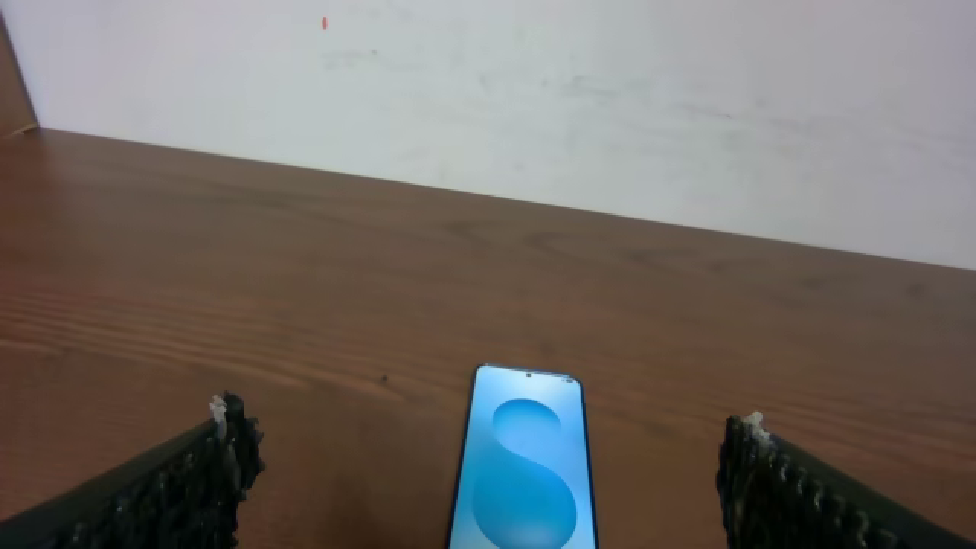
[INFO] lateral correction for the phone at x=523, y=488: right
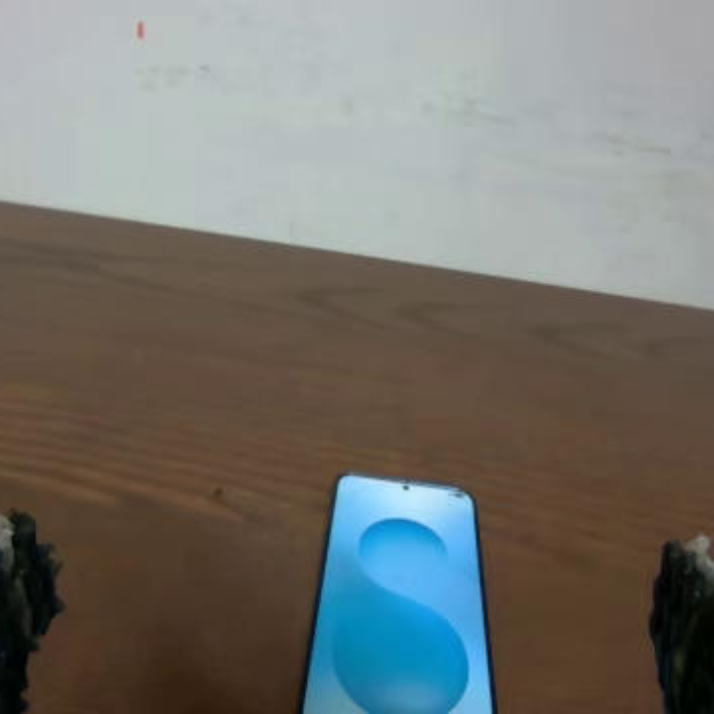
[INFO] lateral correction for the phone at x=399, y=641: right
